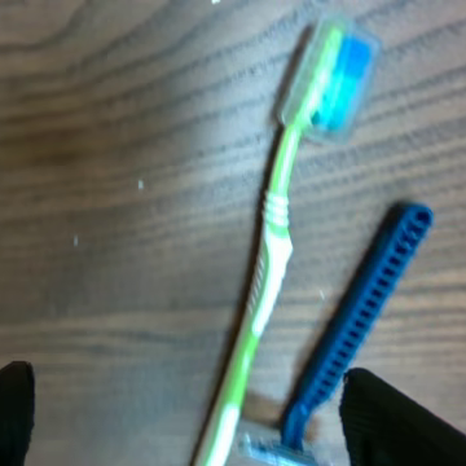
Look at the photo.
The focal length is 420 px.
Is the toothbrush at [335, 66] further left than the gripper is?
no
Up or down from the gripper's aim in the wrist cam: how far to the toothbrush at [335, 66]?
0.062 metres up
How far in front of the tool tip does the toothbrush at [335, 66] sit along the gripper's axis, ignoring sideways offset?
about 0.071 metres
